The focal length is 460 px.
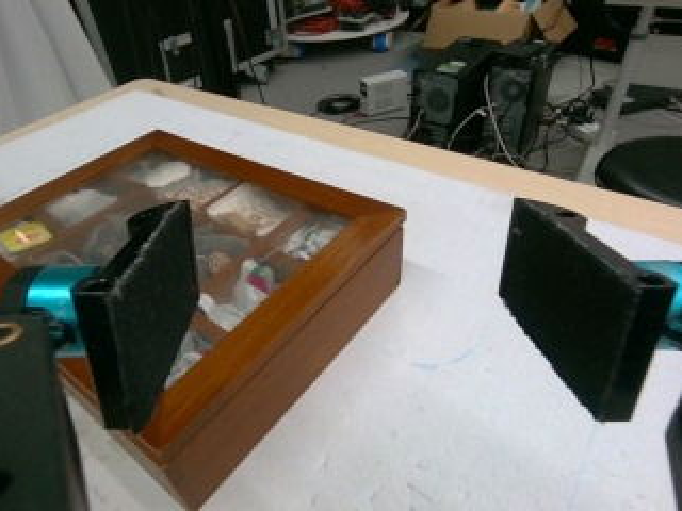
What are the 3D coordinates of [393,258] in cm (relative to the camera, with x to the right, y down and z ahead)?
(3.3, 0.2, 30.2)

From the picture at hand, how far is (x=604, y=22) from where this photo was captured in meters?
2.297

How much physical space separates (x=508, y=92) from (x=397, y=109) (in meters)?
0.640

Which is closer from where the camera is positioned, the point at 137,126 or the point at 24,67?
the point at 137,126

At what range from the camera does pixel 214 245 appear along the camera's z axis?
0.290m

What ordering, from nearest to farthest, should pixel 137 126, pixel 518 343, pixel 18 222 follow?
pixel 518 343
pixel 18 222
pixel 137 126

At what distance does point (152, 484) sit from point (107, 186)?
23.0 centimetres

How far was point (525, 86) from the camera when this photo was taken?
1.541 meters

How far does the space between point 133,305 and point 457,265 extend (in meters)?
0.295

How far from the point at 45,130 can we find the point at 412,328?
0.546 meters

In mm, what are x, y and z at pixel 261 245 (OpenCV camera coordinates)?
(-51, -6, 289)

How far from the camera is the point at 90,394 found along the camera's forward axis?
0.692ft

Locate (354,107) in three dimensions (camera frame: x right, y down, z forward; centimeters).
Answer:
(6.2, -70.1, 219.6)

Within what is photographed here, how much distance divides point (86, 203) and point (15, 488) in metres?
0.341

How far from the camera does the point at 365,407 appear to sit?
26.0cm

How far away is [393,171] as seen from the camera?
453mm

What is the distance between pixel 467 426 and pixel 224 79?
163.3 cm

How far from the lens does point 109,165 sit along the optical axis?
1.213ft

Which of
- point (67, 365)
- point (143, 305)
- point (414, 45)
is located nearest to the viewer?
point (143, 305)

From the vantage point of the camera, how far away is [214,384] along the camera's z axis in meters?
0.203

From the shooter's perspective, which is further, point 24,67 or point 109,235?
point 24,67

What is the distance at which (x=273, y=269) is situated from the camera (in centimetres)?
27.4

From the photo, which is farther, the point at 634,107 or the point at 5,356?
the point at 634,107
